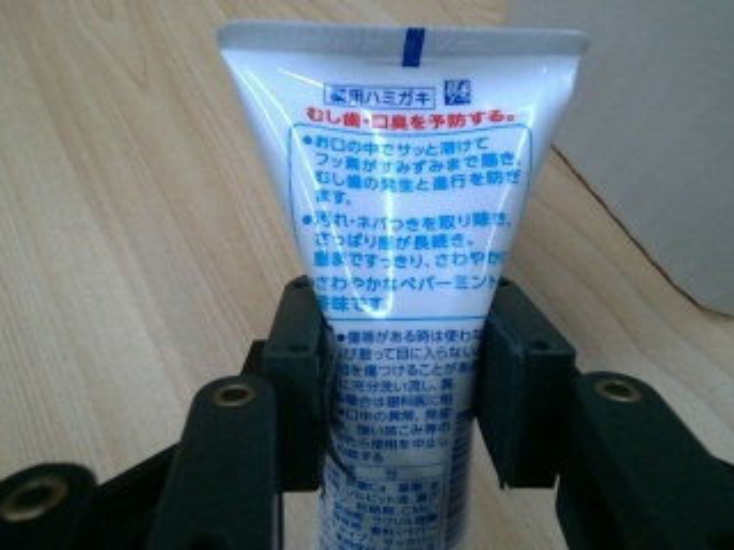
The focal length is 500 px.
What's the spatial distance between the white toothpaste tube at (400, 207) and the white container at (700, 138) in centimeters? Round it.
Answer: Approximately 11 cm.
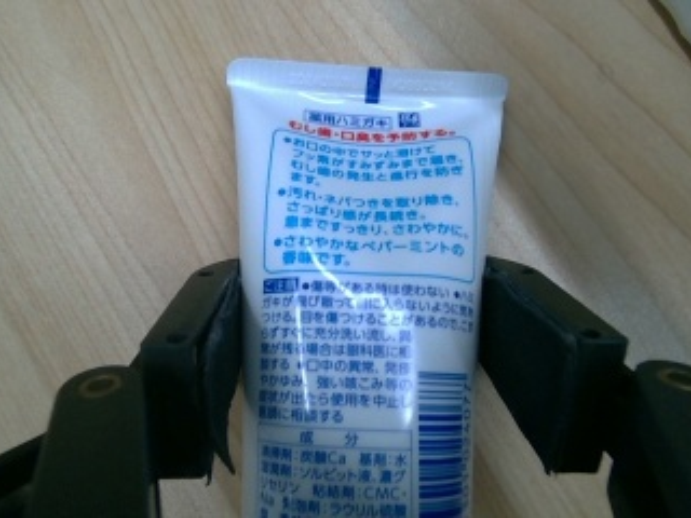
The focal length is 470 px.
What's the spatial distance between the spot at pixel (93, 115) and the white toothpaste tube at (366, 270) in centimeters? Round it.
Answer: Approximately 8 cm.
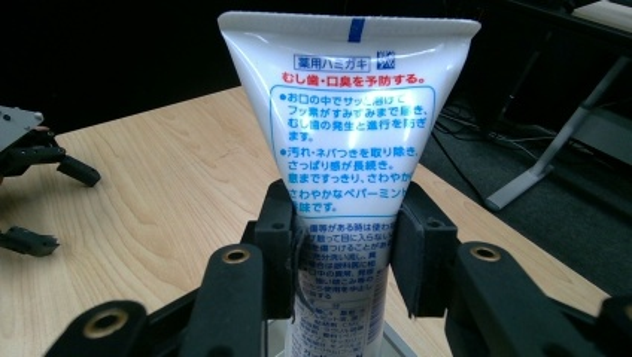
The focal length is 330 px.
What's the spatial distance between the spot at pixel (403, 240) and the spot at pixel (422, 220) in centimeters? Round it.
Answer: Approximately 1 cm.
